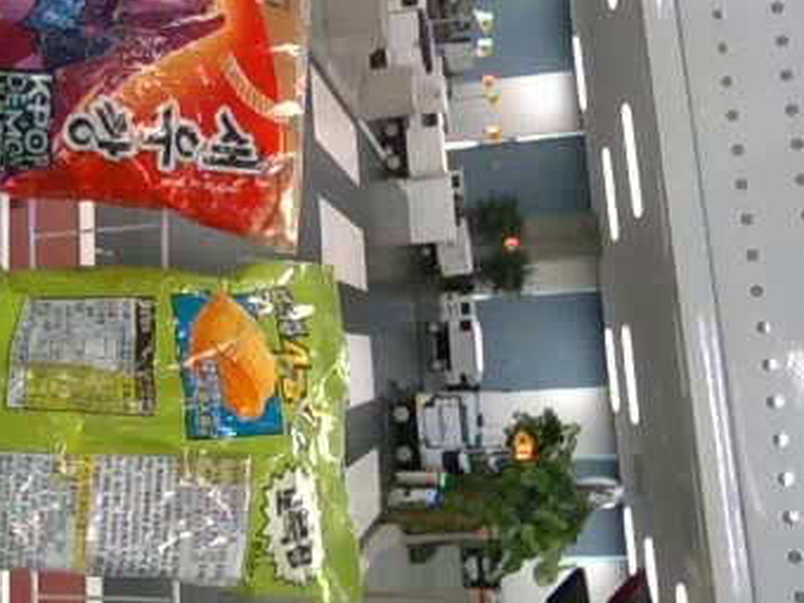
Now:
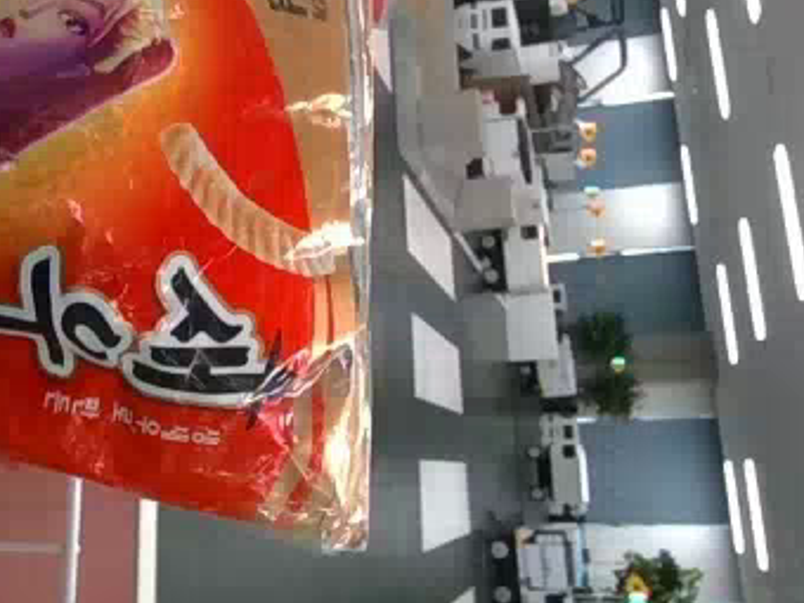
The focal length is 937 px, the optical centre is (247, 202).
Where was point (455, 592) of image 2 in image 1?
[362, 449]
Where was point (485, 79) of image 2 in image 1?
out of view
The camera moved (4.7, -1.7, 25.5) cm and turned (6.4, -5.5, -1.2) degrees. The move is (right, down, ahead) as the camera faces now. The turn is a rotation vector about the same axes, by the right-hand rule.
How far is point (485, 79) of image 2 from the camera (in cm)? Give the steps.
Same point in image 1: out of view, so can't triangulate
Depth ≈ 741.1 cm
